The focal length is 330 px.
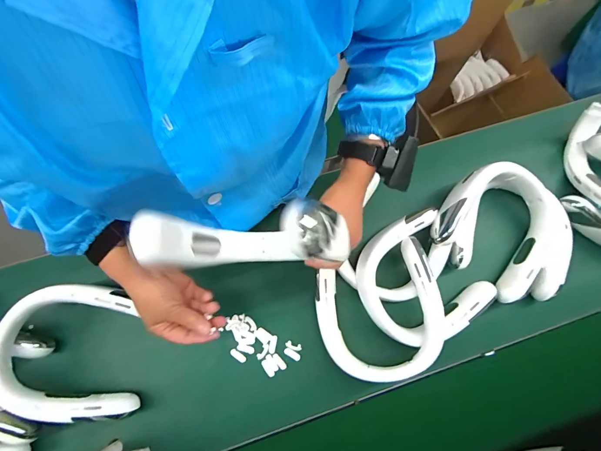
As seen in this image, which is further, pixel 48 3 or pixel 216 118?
pixel 216 118

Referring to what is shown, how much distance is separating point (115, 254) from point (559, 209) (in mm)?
690

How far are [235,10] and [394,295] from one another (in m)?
0.458

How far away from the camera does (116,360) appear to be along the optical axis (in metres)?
0.580

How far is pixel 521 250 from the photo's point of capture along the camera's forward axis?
0.565 meters

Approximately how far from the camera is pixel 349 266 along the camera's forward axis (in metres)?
0.547

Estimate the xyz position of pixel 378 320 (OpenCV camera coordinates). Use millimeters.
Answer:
(119, 145, 501)

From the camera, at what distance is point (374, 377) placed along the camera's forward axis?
18.79 inches

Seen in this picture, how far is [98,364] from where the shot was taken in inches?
22.10

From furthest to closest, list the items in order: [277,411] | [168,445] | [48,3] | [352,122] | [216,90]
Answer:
[277,411] > [168,445] > [352,122] > [216,90] > [48,3]

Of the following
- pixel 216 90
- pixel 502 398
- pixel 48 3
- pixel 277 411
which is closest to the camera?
pixel 48 3

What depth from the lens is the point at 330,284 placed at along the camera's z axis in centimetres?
53.2

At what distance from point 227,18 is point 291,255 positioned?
1.027ft

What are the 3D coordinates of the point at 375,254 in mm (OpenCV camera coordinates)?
(117, 45, 511)

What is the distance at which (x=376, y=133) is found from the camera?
41.5 cm

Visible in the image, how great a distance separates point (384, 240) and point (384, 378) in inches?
7.99

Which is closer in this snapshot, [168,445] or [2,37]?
[2,37]

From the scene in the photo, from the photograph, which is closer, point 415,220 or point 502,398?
point 415,220

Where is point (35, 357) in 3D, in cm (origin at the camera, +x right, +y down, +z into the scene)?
(-41.6, 20.7, 51.2)

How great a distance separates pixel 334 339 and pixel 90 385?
408mm

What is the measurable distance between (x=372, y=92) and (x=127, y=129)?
27.8 cm

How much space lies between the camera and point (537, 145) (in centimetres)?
66.0

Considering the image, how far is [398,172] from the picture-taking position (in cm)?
42.5
